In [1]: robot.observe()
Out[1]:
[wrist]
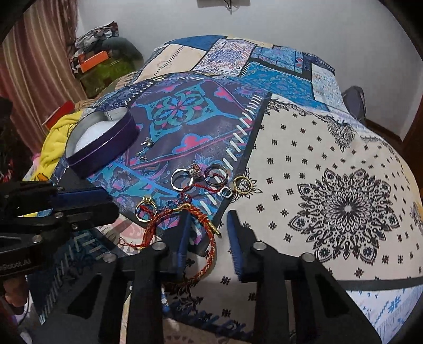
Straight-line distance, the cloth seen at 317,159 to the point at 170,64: 555 mm.
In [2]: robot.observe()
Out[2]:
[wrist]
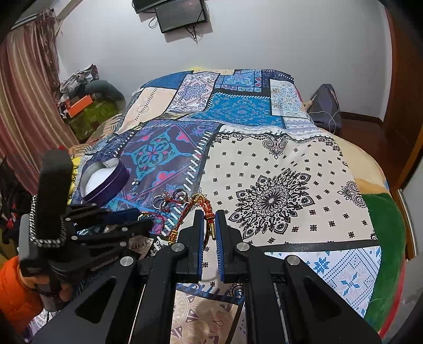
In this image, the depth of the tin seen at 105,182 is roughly 227 mm.
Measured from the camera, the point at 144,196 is 237 mm away.
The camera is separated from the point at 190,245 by 82 mm.
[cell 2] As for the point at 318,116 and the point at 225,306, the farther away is the point at 318,116.
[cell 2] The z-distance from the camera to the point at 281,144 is 246 mm.
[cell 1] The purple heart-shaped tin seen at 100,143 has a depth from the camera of 145 mm.
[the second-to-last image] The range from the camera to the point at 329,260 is 75 mm.
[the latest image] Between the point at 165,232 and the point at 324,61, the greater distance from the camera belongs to the point at 324,61.
